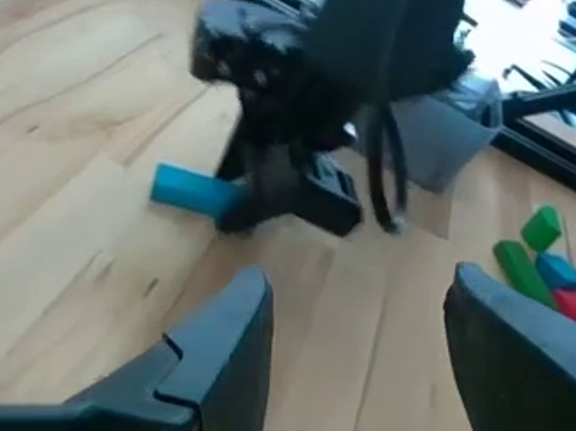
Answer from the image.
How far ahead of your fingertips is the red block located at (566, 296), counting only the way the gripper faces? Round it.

31 centimetres from the fingertips.

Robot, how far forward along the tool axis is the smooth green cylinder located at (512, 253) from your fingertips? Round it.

Close to 34 centimetres.

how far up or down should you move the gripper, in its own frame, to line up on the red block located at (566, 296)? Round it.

The TCP, moving up or down in the gripper's frame to center on the red block located at (566, 296), needs to go 18 centimetres down.

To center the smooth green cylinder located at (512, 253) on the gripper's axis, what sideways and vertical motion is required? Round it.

To center the smooth green cylinder located at (512, 253) on the tool axis, the gripper moves 17 centimetres right and 16 centimetres down.

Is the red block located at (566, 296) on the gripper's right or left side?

I'm going with right.

